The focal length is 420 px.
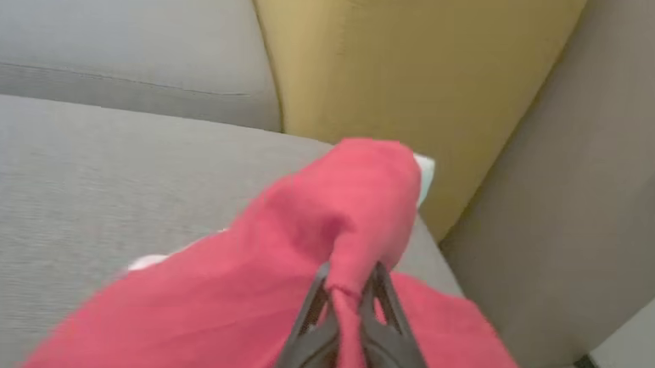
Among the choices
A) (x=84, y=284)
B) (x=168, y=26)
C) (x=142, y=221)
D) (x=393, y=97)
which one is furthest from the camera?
(x=168, y=26)

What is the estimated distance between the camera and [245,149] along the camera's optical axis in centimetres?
39.8

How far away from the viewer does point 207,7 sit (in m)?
0.73

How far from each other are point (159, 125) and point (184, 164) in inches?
2.57

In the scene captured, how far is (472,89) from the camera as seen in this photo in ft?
1.76

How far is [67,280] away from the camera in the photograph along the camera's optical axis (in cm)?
22.6

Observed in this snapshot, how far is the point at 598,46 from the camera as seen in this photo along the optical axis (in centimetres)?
50.4

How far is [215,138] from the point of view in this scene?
399mm

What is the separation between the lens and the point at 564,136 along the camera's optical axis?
1.759 ft

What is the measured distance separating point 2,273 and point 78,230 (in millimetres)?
47

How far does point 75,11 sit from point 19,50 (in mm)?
108

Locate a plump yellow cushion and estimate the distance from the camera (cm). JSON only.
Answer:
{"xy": [414, 18], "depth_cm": 46.9}

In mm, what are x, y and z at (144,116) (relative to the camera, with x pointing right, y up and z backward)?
(-168, 61, -401)

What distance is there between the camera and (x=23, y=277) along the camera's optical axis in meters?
0.22

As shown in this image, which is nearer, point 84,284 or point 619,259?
point 84,284

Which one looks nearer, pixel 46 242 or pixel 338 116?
pixel 46 242

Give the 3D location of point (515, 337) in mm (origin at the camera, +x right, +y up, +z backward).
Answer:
(290, -237, -608)

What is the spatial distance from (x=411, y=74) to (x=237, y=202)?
287 mm
